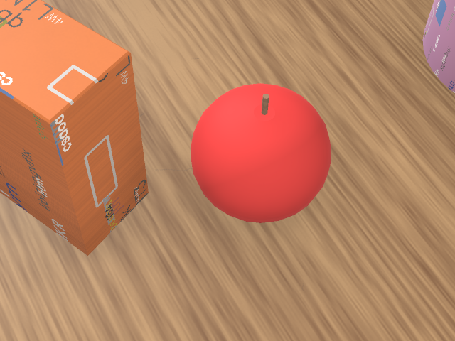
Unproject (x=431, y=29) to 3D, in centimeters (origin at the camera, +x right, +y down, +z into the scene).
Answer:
(10.3, -7.1, 37.2)

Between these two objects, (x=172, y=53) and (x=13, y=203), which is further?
(x=172, y=53)

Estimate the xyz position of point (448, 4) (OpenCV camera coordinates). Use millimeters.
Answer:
(104, -78, 348)

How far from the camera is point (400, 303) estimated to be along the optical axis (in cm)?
31.1

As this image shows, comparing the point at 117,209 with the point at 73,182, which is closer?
the point at 73,182

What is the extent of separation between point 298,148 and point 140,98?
0.110m

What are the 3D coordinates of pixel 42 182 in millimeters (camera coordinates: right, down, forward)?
(-73, 5, 291)

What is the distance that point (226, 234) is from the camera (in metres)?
0.329

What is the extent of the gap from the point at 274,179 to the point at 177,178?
67 mm

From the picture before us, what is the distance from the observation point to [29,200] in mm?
318

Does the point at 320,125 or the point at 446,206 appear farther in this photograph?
the point at 446,206

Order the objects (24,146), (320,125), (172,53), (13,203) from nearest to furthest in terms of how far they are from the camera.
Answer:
(24,146) → (320,125) → (13,203) → (172,53)

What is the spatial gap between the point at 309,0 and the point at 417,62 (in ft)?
0.232

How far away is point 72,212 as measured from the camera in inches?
11.55

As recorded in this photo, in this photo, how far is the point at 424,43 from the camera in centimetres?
38.5

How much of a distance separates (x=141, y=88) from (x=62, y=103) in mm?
129

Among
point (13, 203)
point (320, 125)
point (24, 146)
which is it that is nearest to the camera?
point (24, 146)

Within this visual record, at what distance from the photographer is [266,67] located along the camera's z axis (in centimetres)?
38.5

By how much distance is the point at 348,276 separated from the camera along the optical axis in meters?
0.318

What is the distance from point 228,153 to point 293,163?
0.086 feet

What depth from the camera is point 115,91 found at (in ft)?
0.880

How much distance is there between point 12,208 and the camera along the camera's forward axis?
1.096 feet

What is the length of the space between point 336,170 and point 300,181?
0.189ft
